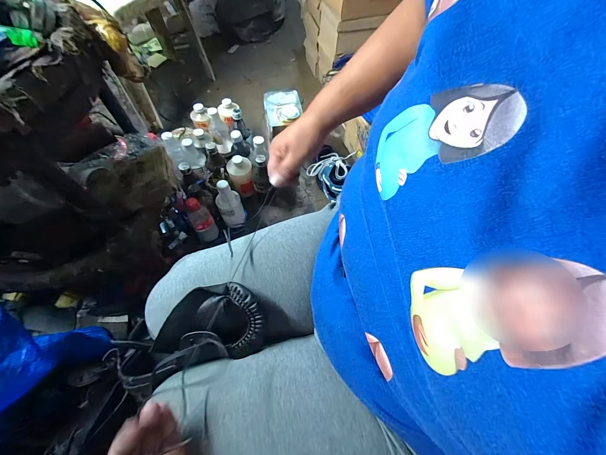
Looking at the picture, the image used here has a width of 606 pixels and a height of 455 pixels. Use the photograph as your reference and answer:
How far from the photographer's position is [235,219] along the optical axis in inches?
30.96

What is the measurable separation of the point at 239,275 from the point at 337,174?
624mm

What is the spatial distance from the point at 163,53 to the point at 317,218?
1368 mm

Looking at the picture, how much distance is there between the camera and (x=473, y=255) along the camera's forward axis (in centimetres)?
12.2

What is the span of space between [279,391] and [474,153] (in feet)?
0.85

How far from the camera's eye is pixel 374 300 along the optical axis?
7.63 inches

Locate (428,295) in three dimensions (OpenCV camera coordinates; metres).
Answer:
(0.067, 0.036, 0.139)

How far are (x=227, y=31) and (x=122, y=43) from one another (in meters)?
1.14

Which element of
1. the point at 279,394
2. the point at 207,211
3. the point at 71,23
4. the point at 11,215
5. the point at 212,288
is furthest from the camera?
the point at 207,211

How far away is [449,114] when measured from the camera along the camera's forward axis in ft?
0.47

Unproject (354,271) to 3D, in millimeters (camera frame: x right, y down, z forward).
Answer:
(42, 36, 212)

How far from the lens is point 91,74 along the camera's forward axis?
377mm

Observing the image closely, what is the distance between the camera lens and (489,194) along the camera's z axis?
5.01 inches

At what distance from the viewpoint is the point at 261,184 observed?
798 millimetres

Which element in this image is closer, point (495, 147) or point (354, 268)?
point (495, 147)

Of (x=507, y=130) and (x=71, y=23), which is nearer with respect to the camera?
(x=507, y=130)

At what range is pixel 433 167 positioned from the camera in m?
0.14

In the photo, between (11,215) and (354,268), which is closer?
(354,268)

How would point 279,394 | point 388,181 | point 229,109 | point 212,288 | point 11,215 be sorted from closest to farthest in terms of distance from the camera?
point 388,181, point 279,394, point 212,288, point 11,215, point 229,109

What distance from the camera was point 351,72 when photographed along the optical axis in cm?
33.1

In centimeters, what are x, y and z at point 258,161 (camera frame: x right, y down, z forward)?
(-12.6, -18.6, 73.9)

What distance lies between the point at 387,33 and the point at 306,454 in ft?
1.48

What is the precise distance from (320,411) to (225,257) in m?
0.19
